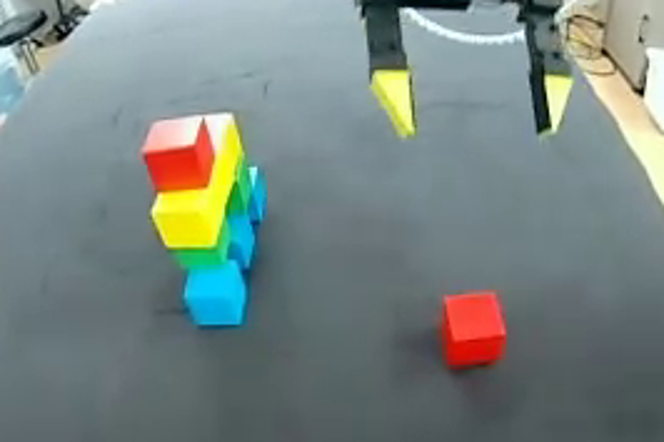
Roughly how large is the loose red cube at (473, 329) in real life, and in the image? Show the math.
True size ≈ 4.1 cm
Endpoints: (473, 293), (473, 365)
Size in pixels = 365 - 293 = 72 px
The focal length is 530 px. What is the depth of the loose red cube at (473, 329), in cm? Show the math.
Distance = focal length · true size / size in pixels = 530 · 4.1 / 72 = 30.2 cm
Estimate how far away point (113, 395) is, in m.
0.32
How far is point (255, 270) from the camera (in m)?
0.36
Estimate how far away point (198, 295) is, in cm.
31.7
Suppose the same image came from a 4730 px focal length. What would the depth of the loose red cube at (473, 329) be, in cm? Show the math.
Distance = focal length · true size / size in pixels = 4730 · 4.1 / 72 = 269.3 cm
